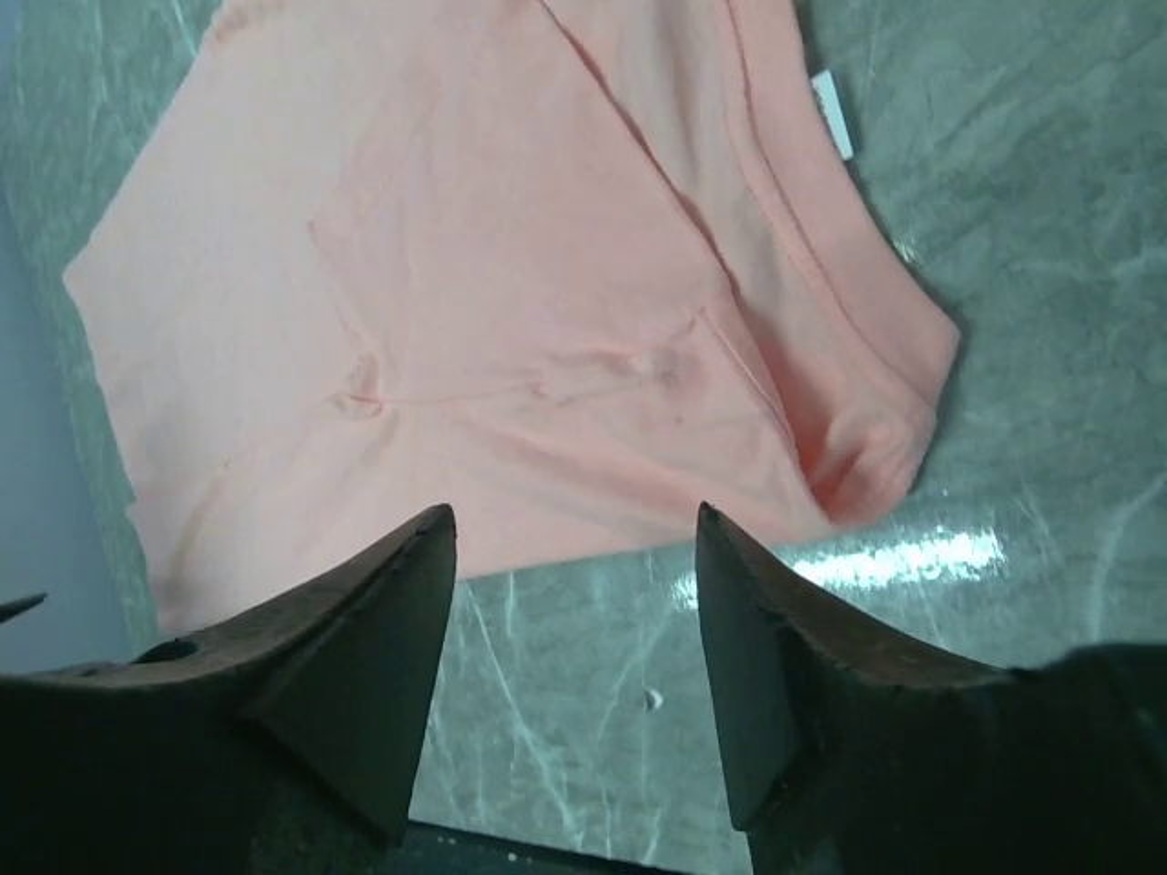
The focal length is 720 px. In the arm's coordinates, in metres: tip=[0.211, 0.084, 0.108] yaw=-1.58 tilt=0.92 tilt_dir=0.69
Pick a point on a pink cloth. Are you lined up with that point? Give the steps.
Pink cloth: pixel (537, 265)
Where the gripper would land if it went straight down: (781, 442)
Error right in the picture ≈ -0.111 m
Error up in the picture ≈ 0.053 m
Picture right, in the arm's axes = (cos(yaw), sin(yaw)) = (cos(-1.58), sin(-1.58)) = (-0.009, -1.000)
Picture up, in the arm's axes = (-sin(yaw), cos(yaw)) = (1.000, -0.009)
Move = error right × picture right + error up × picture up = -0.111 × (-0.009, -1.000) + 0.053 × (1.000, -0.009) = (0.054, 0.111) m
Goal = tip + move = (0.211, 0.084) + (0.054, 0.111) = (0.265, 0.195) m
Distance to move = √(0.054² + 0.111²) = 0.123 m
Lined up (within 0.02 m)? 0.123 ≥ 0.02, so no
